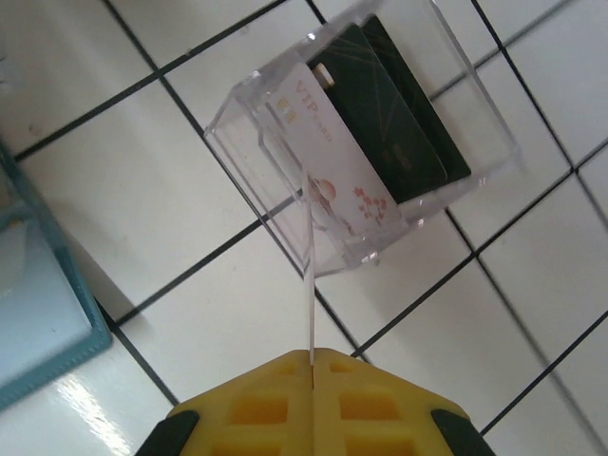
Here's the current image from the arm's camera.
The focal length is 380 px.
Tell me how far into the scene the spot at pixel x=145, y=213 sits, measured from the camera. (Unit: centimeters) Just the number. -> 20.6
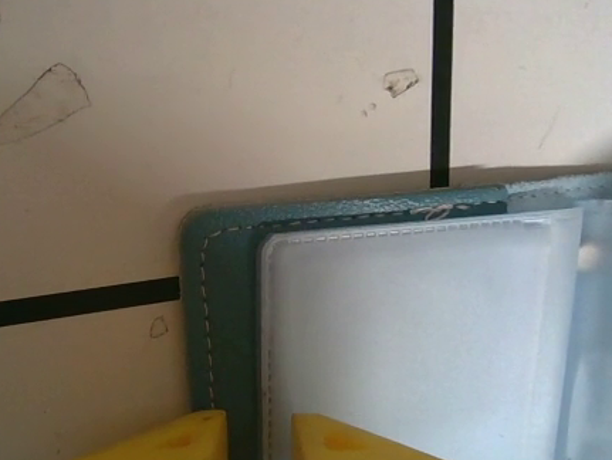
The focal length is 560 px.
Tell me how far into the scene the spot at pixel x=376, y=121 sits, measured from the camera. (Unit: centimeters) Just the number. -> 9.6
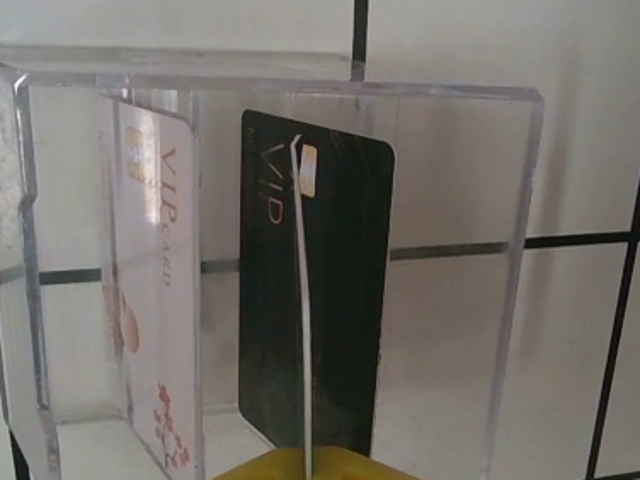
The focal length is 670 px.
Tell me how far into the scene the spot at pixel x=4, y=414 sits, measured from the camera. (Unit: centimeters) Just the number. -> 19.2
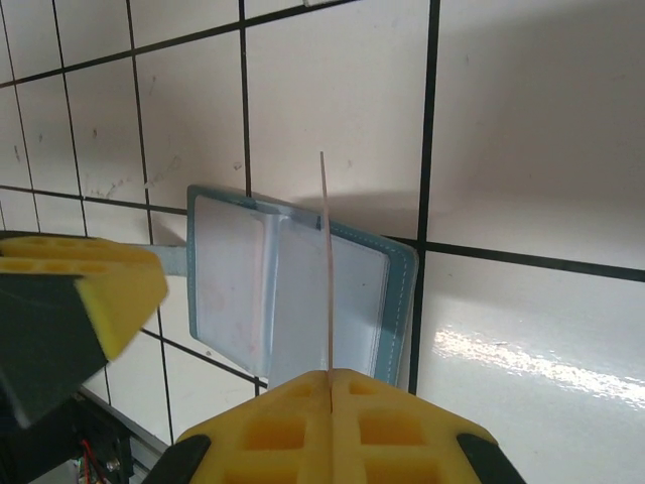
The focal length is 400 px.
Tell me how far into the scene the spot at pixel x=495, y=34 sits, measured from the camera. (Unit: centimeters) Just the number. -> 13.5
